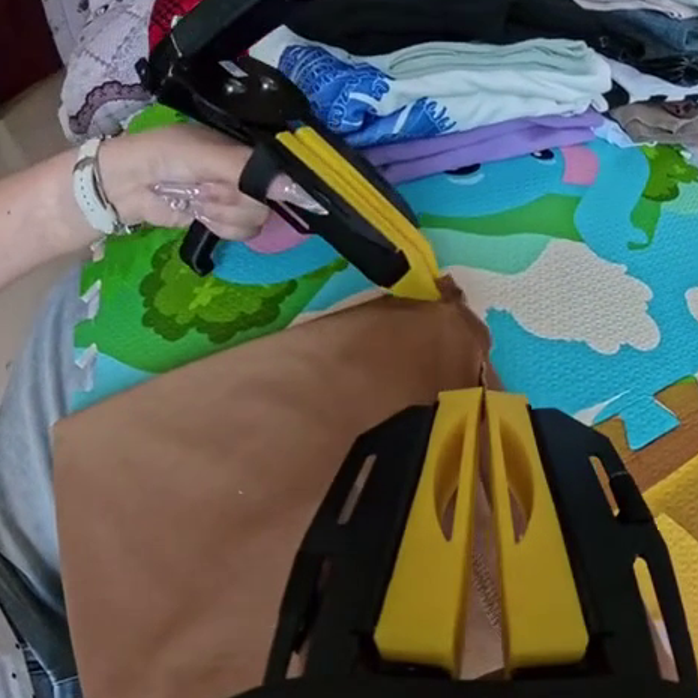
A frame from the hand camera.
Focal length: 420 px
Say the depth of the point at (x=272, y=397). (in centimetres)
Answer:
33.0
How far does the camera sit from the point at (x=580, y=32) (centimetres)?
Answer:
40.2
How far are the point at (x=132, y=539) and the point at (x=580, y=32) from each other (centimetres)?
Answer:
71.0
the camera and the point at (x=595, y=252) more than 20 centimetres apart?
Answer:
Yep.
